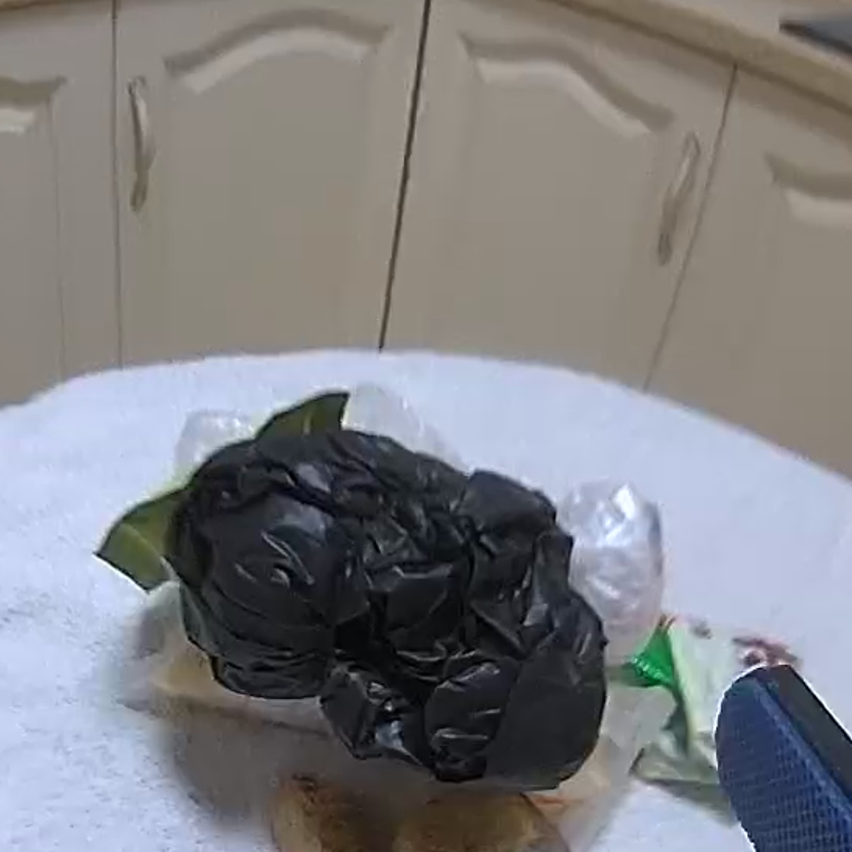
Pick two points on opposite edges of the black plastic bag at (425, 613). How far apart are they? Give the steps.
Physical size ≈ 11.9 cm
Edge pixels: (167, 530), (602, 671)
Size in the image = √((602 - 167)² + (671 - 530)²) = 457 px
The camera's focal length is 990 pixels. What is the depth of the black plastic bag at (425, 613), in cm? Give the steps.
Depth = focal length · physical size / size in the image = 990 · 11.9 / 457 = 25.8 cm
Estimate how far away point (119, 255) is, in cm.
115.0
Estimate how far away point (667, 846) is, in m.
0.28
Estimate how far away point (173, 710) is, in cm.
31.9
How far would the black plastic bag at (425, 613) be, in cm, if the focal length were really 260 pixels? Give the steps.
Depth = focal length · physical size / size in the image = 260 · 11.9 / 457 = 6.8 cm
